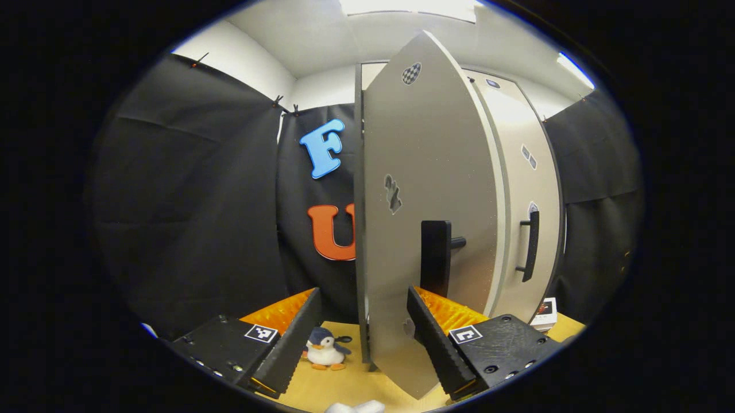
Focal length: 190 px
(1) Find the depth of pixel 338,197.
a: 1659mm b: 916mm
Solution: b
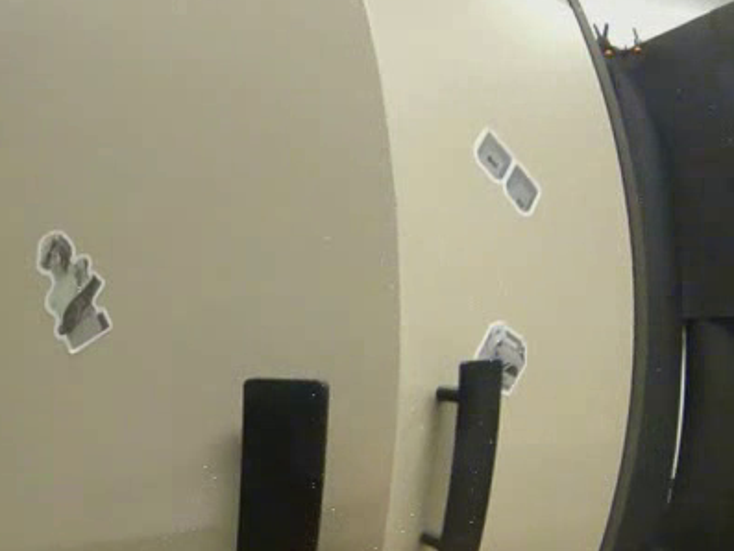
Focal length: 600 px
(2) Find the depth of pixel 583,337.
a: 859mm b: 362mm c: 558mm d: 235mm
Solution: b
